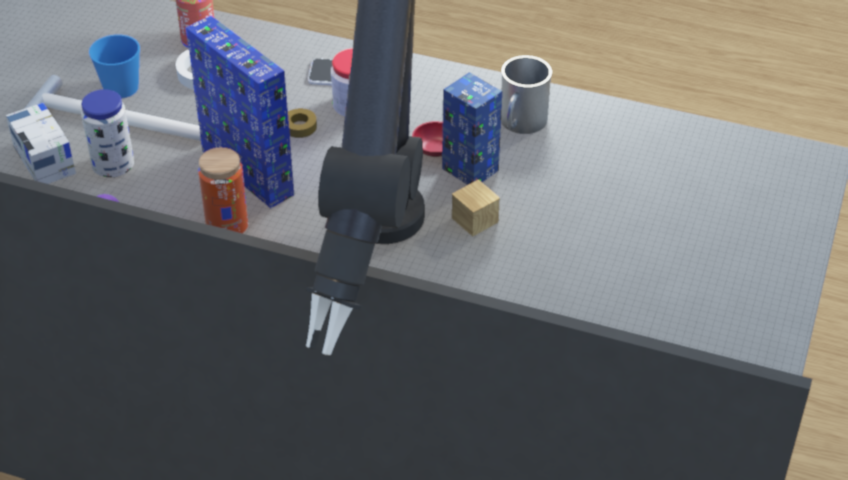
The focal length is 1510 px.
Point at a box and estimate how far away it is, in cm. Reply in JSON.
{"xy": [41, 144], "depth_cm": 252.8}
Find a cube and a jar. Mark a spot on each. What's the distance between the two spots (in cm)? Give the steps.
Cube: at (475, 208), depth: about 244.1 cm
Jar: at (223, 190), depth: about 238.6 cm
Difference in the image plane: about 40.1 cm
Depth difference = 244.1 - 238.6 = 5.5 cm
Straight-line distance = sqrt(difference in the image plane^2 + depth difference^2) = sqrt(40.1^2 + 5.5^2) = 40.5 cm
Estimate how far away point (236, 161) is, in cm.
238.4
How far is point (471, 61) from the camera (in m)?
3.88
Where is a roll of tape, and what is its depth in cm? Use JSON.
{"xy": [302, 117], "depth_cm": 267.7}
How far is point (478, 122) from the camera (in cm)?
246.0
